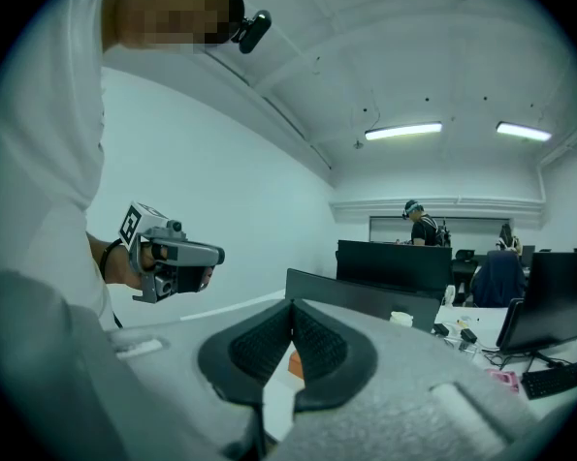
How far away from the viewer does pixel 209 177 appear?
1325 millimetres

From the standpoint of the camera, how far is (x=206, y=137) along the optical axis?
123.7 centimetres

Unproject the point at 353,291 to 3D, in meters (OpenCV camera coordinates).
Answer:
(0.317, 0.305, 0.656)

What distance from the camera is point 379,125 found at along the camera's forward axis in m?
2.127

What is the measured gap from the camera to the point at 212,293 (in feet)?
4.465

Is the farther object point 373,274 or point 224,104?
point 224,104

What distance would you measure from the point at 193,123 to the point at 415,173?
4.104 meters

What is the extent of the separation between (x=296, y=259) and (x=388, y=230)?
97.73 inches

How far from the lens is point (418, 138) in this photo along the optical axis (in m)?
2.089

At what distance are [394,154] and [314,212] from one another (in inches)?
100.02

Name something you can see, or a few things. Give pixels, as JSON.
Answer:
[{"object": "orange box", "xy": [296, 365]}]

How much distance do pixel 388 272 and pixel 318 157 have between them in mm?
3410

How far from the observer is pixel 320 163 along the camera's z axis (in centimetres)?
351.0

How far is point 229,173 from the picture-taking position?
58.65 inches

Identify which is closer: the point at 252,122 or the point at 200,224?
the point at 200,224

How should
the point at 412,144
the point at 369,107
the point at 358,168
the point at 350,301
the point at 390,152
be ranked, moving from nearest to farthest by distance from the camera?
the point at 350,301
the point at 369,107
the point at 412,144
the point at 390,152
the point at 358,168

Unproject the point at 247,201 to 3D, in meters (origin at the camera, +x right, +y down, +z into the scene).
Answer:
(-0.489, -0.341, 1.705)

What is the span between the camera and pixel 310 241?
2.816 meters
